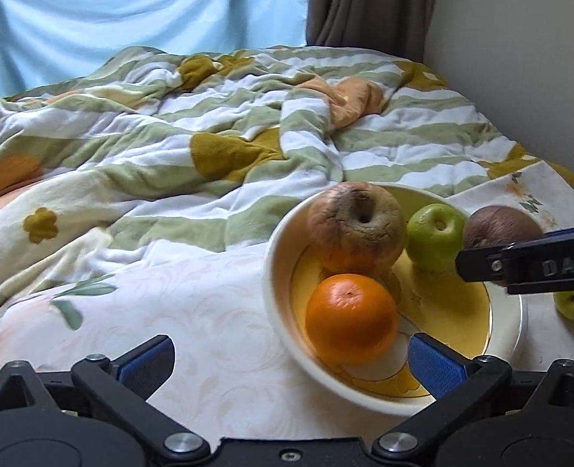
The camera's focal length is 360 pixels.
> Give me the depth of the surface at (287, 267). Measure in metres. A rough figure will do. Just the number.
0.26
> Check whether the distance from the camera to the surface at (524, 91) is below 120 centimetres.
Yes
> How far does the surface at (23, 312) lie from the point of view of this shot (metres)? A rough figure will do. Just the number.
0.25
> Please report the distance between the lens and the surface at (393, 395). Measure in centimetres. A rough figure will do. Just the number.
21
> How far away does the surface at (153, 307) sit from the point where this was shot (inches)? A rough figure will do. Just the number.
10
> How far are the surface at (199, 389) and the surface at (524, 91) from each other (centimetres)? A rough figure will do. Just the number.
110
